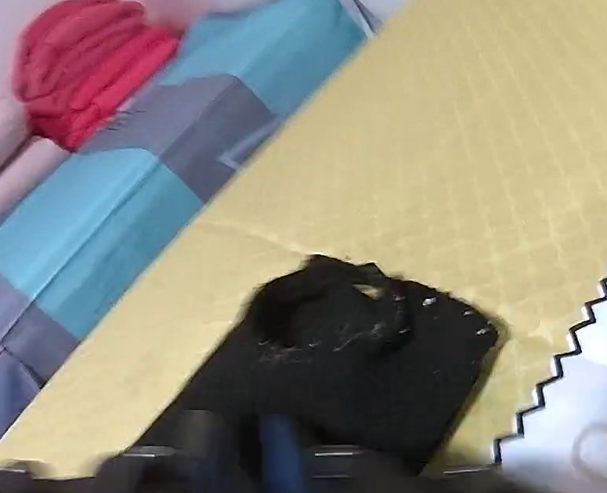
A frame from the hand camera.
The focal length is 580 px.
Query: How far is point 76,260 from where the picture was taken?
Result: 0.720 m
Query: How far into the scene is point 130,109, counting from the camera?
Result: 1.025 m
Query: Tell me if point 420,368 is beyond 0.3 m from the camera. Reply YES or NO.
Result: NO
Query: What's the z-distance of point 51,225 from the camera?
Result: 0.788 m
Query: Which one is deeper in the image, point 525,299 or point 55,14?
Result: Point 55,14
